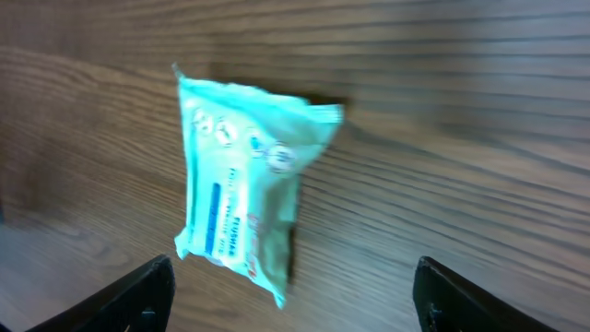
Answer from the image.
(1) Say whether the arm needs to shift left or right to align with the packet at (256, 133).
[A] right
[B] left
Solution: B
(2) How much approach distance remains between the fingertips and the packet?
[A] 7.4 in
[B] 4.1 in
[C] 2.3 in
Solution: C
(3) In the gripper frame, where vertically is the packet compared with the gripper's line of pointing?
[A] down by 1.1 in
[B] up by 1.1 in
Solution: B
